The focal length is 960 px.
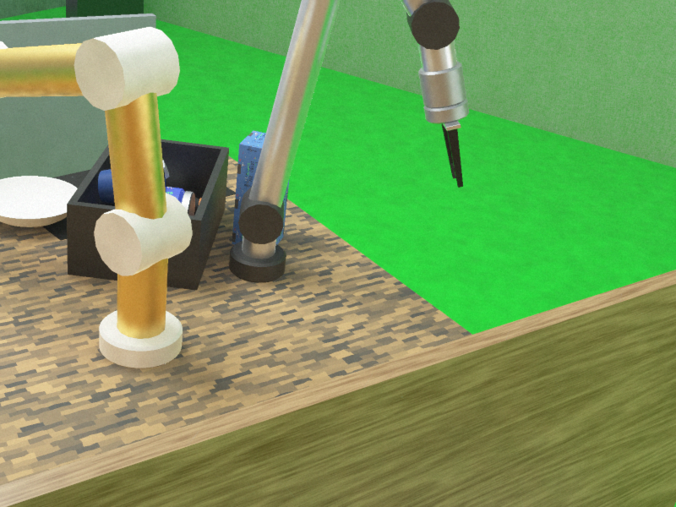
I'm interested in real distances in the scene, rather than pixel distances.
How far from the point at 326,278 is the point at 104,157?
419mm

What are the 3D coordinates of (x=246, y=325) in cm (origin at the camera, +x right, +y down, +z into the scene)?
(-13.4, 10.6, 141.0)

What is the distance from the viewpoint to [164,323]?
1304 mm

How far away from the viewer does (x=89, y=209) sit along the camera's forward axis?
4.674 ft

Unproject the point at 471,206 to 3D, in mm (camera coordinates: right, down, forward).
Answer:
(506, -177, 3632)

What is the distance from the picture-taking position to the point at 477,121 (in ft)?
14.837

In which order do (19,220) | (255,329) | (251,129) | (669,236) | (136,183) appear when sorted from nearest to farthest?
(136,183)
(255,329)
(19,220)
(669,236)
(251,129)

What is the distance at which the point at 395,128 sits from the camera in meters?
4.295

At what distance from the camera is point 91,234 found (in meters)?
1.443

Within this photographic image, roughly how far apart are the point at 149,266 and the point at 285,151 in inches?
12.22

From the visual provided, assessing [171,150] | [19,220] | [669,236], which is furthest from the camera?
[669,236]

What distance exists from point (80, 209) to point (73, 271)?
0.357ft

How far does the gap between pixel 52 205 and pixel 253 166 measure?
0.379 meters

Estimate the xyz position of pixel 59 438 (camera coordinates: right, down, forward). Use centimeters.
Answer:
(-33.0, 22.0, 114.1)

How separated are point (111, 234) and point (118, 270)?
0.161 ft

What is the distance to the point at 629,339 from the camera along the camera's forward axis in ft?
3.155

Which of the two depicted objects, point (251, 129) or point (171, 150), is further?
point (251, 129)

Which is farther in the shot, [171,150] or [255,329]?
[171,150]

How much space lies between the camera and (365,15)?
4771 mm

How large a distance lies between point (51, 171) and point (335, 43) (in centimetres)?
295.4

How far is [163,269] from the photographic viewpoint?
125.8 cm

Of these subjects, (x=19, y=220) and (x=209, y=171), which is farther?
(x=209, y=171)

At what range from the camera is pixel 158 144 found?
1194 millimetres
